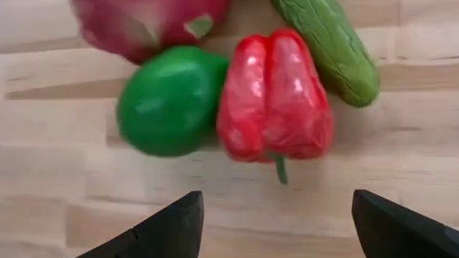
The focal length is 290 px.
Input: In the tool frame, what's the up/down move from the current aim to the green cucumber @ x=309, y=10?
(A) 7.5 cm down (B) 7.5 cm up
Output: (B) 7.5 cm up
Input: How deep is the red pepper @ x=276, y=116 relative to the fingertips, in the gripper's pointing direction?
(A) 7.9 cm (B) 3.9 cm (C) 5.6 cm (D) 11.2 cm
Output: (C) 5.6 cm
Input: Give me the side offset to the green cucumber @ x=309, y=10, measured from the fingertips.
(A) 2.4 cm left (B) 2.4 cm right
Output: (B) 2.4 cm right
Input: How far is the pink fruit @ x=137, y=21 from my fingertips?
(A) 7.0 cm (B) 13.9 cm (C) 27.7 cm
Output: (B) 13.9 cm
Input: How far forward of the tool tip is the green cucumber @ x=309, y=10, along the tool axis?
(A) 6.2 cm (B) 10.7 cm (C) 31.5 cm (D) 18.4 cm
Output: (B) 10.7 cm
Input: am I lined up on the red pepper @ x=276, y=116 to within 4 cm
(A) No (B) Yes
Output: (B) Yes
